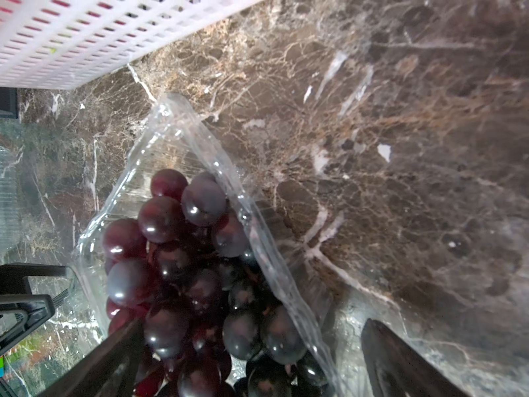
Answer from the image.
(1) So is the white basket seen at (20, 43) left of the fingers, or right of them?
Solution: Left.
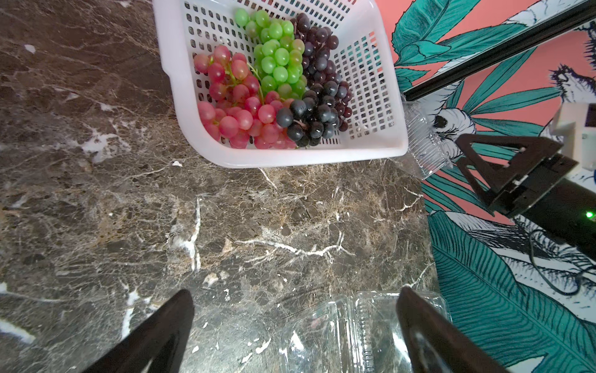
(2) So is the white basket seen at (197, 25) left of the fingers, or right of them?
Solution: Left.
